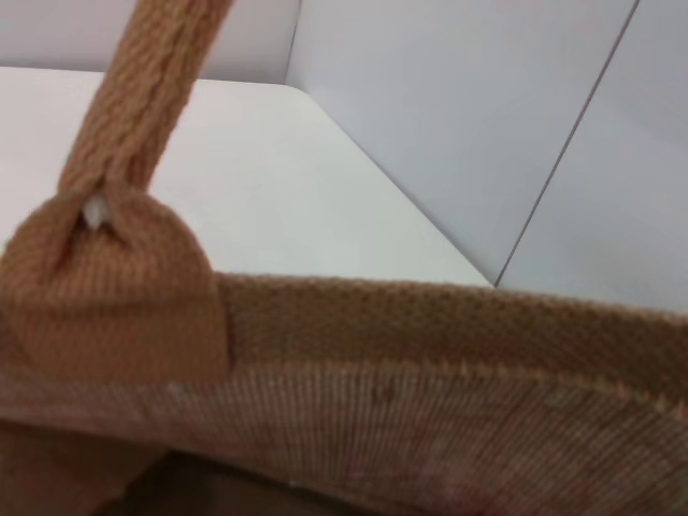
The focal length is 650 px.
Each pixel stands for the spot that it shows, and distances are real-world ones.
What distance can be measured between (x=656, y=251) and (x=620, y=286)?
0.117 ft

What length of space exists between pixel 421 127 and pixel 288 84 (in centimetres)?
26.4

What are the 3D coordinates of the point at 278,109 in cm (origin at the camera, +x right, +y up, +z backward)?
(-7.6, 15.9, -68.8)

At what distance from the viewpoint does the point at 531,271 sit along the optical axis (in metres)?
0.487

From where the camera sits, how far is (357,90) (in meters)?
0.662

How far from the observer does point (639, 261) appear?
403 millimetres

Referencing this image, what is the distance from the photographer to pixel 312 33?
2.384 feet

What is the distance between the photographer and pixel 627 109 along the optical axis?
401mm

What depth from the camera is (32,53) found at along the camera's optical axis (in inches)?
24.51

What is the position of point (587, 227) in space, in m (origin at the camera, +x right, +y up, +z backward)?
(0.157, 0.021, -0.435)

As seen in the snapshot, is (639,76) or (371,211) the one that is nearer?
(639,76)

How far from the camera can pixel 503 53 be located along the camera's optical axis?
0.486 metres

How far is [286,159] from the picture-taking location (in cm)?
59.2

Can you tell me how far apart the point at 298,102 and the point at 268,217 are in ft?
0.858

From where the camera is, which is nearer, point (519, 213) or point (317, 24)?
point (519, 213)

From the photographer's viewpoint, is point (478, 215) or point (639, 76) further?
point (478, 215)

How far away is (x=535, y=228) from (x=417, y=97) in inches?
7.02
